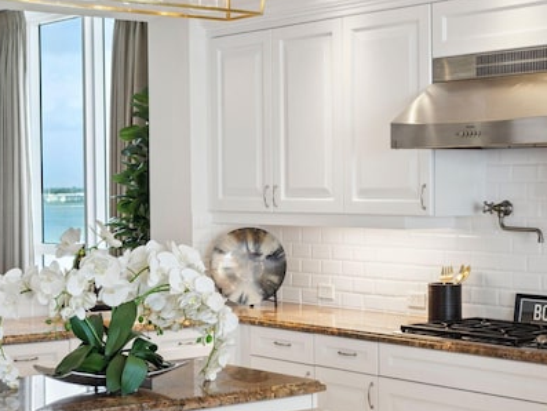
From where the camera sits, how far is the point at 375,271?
19.5ft

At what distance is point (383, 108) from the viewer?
5382mm

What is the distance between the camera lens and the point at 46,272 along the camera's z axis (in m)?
3.37

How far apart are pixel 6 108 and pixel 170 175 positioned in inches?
120

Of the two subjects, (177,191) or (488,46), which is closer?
(488,46)

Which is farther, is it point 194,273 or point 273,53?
point 273,53

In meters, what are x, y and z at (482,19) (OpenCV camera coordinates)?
(0.89, -0.79, 4.92)

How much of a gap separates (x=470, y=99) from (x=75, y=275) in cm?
219

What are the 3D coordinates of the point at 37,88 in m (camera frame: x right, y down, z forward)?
(-1.83, -0.90, 8.91)

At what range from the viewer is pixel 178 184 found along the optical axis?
6.37m

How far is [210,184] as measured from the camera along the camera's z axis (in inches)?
250

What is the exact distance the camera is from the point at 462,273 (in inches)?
211

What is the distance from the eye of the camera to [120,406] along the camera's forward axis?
132 inches

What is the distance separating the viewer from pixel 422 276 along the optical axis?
224 inches

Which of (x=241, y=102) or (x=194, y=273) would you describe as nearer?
(x=194, y=273)

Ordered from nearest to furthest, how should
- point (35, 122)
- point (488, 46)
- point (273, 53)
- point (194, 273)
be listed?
point (194, 273)
point (488, 46)
point (273, 53)
point (35, 122)

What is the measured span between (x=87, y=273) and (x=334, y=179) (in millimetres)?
2460

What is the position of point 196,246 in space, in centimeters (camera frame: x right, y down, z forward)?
(-42, 22, 630)

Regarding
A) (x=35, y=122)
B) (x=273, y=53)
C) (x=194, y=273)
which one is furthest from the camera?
(x=35, y=122)

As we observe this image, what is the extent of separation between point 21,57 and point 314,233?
357cm

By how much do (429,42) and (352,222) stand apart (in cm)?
98

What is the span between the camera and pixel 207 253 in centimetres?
632

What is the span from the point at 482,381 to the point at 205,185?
2261mm
